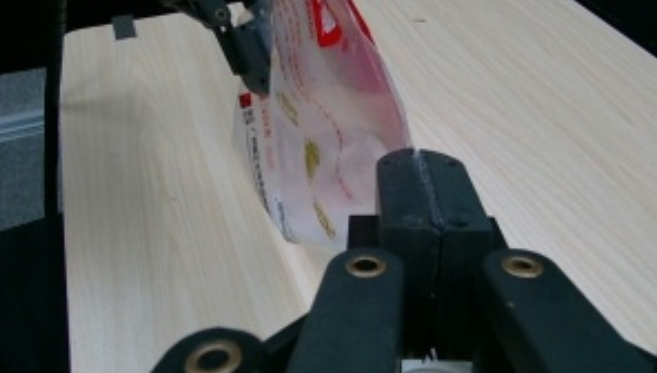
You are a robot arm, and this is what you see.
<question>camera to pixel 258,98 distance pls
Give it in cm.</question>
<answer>Roughly 24.5 cm from the viewpoint.</answer>
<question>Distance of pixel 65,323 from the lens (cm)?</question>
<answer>39.8 cm.</answer>
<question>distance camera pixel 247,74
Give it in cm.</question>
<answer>Maybe 23.9 cm.</answer>
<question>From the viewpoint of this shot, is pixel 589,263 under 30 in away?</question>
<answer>Yes.</answer>
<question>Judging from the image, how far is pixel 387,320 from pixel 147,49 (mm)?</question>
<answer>About 508 mm.</answer>
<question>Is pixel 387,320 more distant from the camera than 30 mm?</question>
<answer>Yes.</answer>
